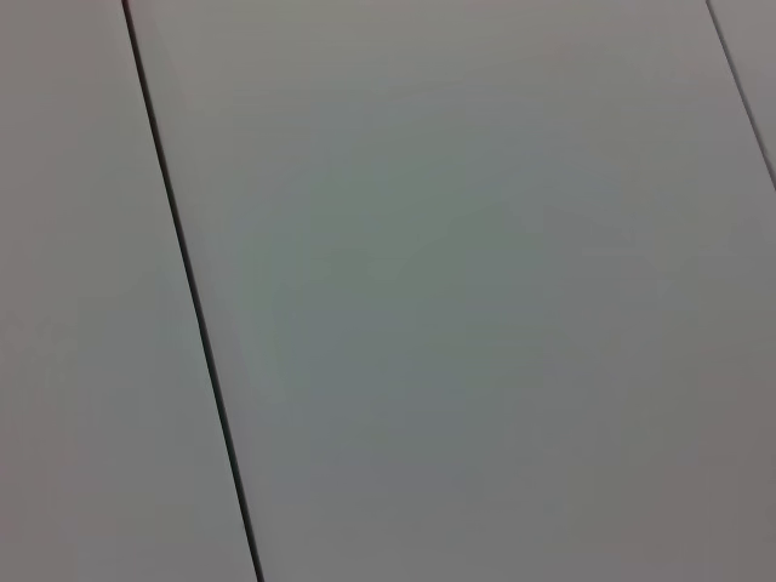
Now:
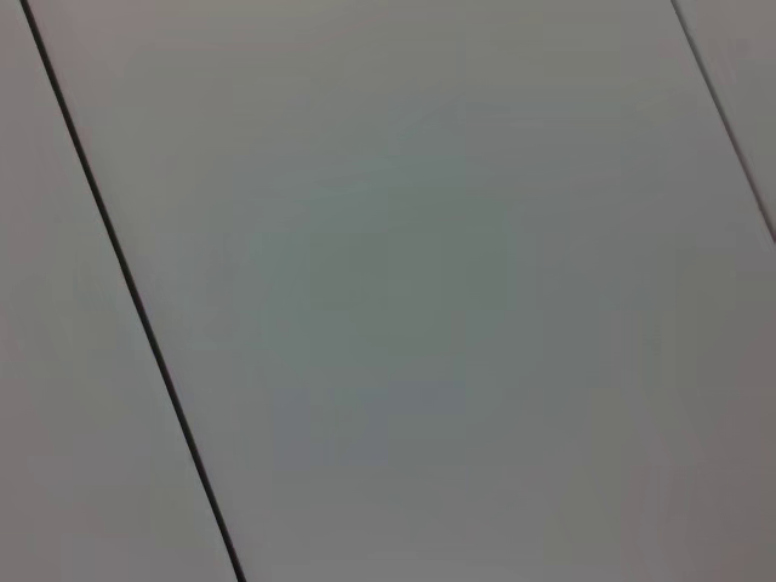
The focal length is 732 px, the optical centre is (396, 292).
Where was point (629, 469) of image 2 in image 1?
out of view
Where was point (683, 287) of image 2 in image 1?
[747, 408]
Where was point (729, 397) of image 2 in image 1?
out of view
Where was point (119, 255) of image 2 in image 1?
[200, 320]
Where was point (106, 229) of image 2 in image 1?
[190, 295]
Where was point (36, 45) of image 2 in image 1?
[149, 116]
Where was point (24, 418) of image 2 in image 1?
[90, 472]
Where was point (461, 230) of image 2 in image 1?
[528, 328]
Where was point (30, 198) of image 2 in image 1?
[125, 259]
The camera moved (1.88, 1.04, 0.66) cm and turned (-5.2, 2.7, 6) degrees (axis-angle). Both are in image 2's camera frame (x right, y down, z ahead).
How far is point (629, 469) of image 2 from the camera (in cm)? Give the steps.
In image 1: out of view, so can't triangulate
Estimated depth ≈ 43.7 cm
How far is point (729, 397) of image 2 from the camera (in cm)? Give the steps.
In image 1: out of view, so can't triangulate
Estimated depth ≈ 46.9 cm
